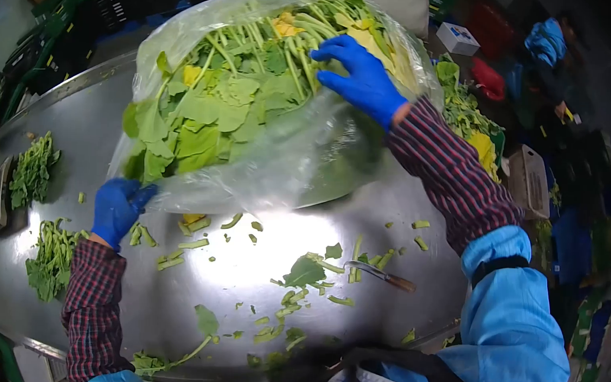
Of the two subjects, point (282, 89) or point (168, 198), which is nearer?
point (168, 198)

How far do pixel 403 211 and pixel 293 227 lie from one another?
0.308 metres

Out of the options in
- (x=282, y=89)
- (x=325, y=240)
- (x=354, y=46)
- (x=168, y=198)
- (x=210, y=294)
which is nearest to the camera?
(x=354, y=46)

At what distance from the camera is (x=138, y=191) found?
32.0 centimetres

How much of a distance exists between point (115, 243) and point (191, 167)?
17.2 centimetres

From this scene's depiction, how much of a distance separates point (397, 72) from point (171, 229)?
622mm

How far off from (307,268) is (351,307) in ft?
0.511

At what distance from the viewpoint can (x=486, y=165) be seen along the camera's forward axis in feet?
2.646

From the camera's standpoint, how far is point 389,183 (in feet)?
2.293

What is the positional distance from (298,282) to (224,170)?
34.4 cm

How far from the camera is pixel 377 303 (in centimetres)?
55.3

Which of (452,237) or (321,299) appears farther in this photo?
(321,299)

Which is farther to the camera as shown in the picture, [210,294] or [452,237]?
[210,294]

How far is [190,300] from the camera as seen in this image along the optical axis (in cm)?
48.6

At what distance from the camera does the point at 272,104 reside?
1.187 feet

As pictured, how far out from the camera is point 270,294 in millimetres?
533

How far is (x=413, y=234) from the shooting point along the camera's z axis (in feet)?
2.044

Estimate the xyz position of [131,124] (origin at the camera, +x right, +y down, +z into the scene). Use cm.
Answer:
(-26.7, -10.6, 30.0)

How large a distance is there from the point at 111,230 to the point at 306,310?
0.450 meters

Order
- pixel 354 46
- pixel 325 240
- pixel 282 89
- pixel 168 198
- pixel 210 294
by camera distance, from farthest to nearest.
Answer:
pixel 325 240 → pixel 210 294 → pixel 282 89 → pixel 168 198 → pixel 354 46

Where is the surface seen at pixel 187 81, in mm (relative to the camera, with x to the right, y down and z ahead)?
(-196, -188, 353)

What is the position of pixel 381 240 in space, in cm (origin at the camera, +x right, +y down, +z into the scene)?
(19.7, 12.4, 60.4)

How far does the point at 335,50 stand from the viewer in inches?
11.07
